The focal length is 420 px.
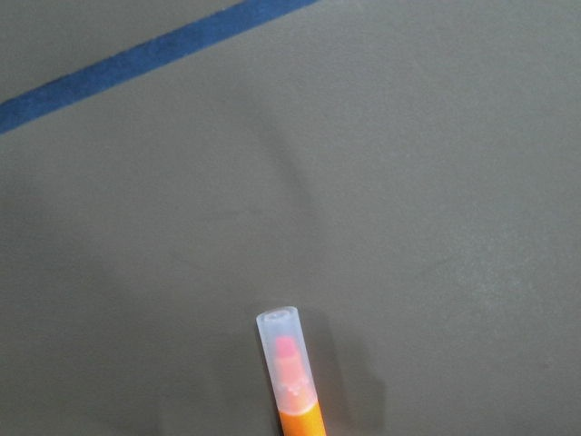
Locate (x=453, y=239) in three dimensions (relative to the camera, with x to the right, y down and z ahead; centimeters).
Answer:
(6.4, 0.7, 16.6)

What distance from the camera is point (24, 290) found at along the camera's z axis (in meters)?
0.158

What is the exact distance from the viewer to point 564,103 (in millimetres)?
164

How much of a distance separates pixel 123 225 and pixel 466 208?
0.431 ft

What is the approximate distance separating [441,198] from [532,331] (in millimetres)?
67

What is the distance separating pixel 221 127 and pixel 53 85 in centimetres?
6.3

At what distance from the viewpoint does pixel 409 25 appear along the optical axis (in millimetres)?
159

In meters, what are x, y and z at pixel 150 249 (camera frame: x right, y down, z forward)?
(-0.053, 0.011, 0.159)

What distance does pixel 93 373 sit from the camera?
0.161 meters

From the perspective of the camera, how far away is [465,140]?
163 mm

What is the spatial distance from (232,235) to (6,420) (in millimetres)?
112

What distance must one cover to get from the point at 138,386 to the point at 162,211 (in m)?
0.068

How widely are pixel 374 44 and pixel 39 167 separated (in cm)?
13.2

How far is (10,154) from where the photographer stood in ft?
0.505

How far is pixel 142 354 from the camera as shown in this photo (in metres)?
0.162

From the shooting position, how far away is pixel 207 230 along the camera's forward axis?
6.31 inches

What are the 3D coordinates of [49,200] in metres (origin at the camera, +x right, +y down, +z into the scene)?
(-0.089, -0.007, 0.156)

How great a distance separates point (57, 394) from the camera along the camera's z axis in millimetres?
161
